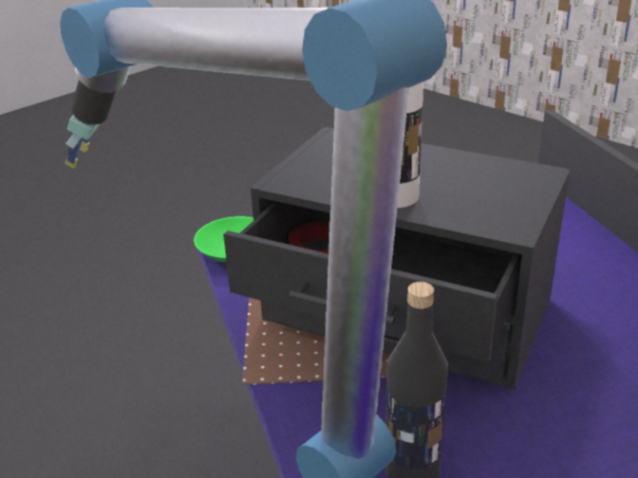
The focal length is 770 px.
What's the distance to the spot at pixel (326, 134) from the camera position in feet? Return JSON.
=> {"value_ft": 4.5}
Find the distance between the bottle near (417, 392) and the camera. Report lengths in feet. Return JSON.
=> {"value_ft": 3.0}
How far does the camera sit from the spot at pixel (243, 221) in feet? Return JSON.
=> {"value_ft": 5.2}
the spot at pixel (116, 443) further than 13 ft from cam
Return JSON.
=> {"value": false}
